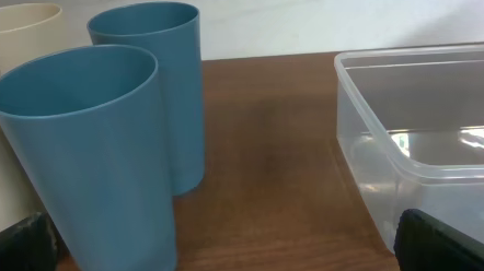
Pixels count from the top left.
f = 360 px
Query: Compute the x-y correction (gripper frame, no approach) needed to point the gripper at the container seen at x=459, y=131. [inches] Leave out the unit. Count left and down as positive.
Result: (-10.4, 5.3)
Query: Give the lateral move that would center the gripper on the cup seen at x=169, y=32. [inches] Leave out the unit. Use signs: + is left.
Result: 1.8
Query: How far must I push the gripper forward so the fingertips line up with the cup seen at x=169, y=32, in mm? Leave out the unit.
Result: 195
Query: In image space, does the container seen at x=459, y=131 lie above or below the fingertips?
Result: above
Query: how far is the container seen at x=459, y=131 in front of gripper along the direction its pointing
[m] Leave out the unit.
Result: 0.280
